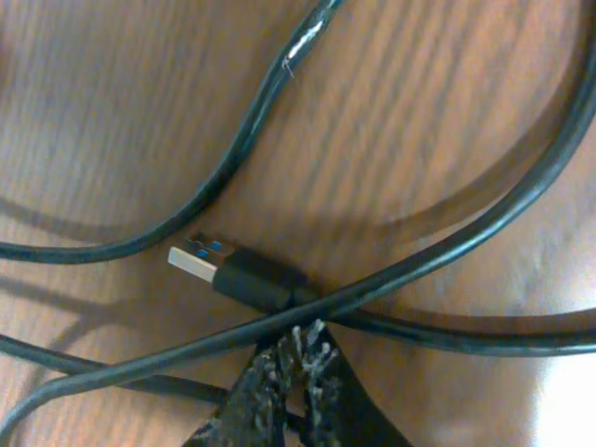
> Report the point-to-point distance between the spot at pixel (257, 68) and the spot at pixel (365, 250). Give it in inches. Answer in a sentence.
In the real scene, the spot at pixel (257, 68) and the spot at pixel (365, 250) are separated by 2.0 inches, point to point.
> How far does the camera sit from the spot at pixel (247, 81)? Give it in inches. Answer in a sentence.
The distance between the camera and the spot at pixel (247, 81) comes out to 3.9 inches.
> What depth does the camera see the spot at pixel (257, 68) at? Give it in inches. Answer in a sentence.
The distance between the camera and the spot at pixel (257, 68) comes out to 3.9 inches.
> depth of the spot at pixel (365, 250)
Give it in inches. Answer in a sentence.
By my estimate, the spot at pixel (365, 250) is 3.7 inches from the camera.
